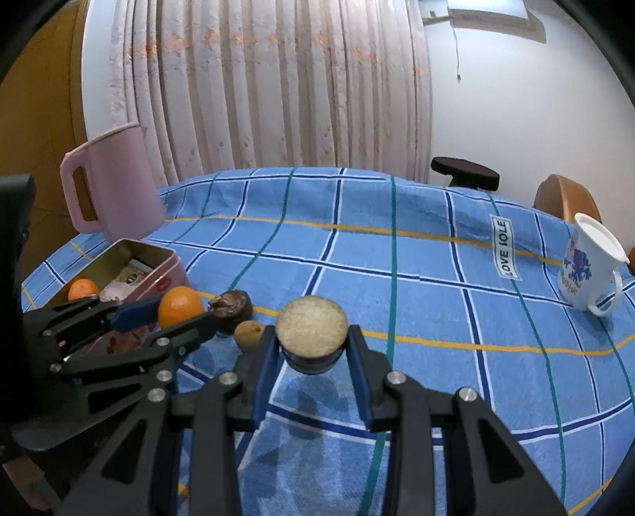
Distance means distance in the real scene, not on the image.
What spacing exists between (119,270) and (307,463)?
0.334 m

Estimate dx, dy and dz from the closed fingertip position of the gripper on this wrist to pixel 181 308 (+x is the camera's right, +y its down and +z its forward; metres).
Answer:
(-0.081, -0.014, 0.006)

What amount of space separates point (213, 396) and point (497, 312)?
0.237 metres

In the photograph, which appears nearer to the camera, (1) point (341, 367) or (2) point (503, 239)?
(1) point (341, 367)

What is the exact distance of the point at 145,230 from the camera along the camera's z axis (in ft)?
1.209

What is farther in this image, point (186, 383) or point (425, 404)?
point (186, 383)

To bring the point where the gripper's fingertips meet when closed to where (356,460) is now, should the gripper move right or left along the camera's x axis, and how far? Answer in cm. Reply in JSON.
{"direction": "right", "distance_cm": 2.5}

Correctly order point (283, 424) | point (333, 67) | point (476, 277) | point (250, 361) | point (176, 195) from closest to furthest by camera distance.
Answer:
point (250, 361) → point (283, 424) → point (476, 277) → point (176, 195) → point (333, 67)

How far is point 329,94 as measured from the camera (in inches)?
42.75

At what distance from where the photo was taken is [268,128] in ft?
3.503

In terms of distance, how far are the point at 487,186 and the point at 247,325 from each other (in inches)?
79.90

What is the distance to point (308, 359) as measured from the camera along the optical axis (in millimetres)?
101

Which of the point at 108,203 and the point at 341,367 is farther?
the point at 108,203

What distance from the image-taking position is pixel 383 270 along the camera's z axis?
0.242 m

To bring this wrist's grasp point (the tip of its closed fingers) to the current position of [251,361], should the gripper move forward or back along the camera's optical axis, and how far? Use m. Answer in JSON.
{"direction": "back", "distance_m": 0.042}

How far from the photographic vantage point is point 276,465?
105 millimetres

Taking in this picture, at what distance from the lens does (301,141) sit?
121.1 centimetres

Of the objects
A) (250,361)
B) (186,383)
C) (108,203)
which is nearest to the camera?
(250,361)

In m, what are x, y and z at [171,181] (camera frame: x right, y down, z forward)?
(-0.585, -0.380, 0.852)

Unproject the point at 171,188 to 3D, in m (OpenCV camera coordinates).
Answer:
(-0.303, -0.182, 0.447)

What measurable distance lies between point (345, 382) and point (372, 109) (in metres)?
1.768

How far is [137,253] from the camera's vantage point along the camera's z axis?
26.5 centimetres

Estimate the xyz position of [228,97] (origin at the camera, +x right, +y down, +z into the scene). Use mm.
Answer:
(-368, -780, 836)

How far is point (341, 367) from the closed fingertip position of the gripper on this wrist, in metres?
0.047

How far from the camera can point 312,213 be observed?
331 mm

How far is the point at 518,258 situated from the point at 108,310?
42.1cm

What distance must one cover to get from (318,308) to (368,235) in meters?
0.200
